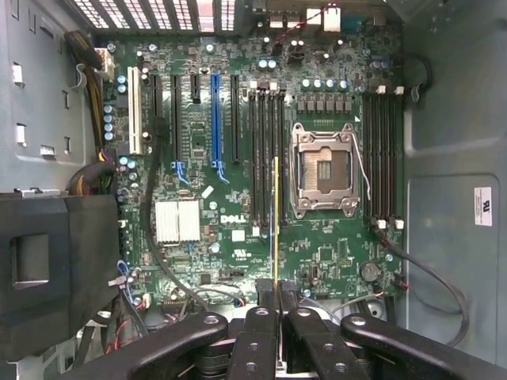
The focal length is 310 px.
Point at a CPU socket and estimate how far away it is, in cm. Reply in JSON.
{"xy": [325, 162], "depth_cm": 33.9}
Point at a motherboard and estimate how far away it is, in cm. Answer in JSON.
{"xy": [282, 150], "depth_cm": 33.4}
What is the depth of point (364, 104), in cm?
34.0
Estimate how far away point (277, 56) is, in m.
0.332
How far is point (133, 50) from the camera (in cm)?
31.9
